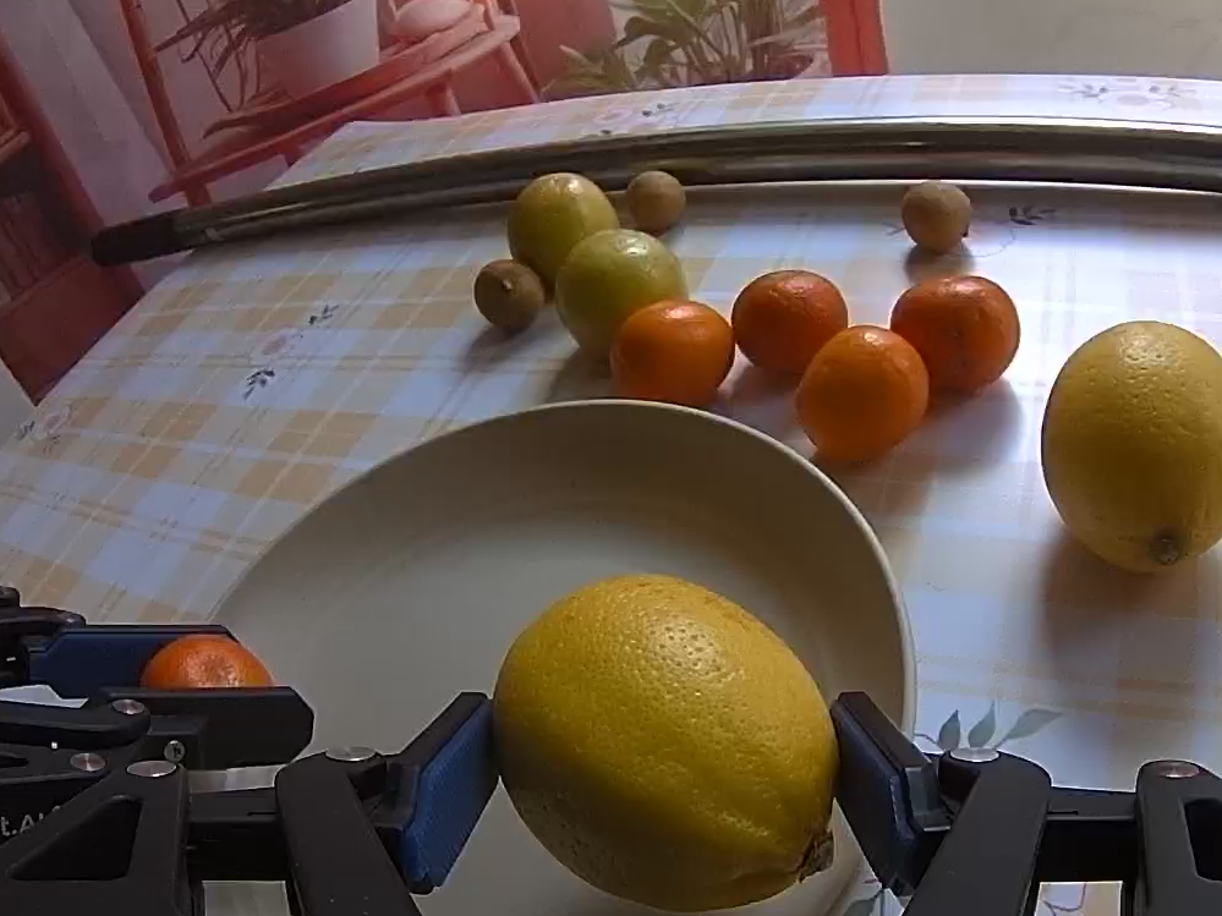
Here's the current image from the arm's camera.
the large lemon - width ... 47 millimetres.
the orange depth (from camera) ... 200 millimetres.
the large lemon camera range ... 115 millimetres.
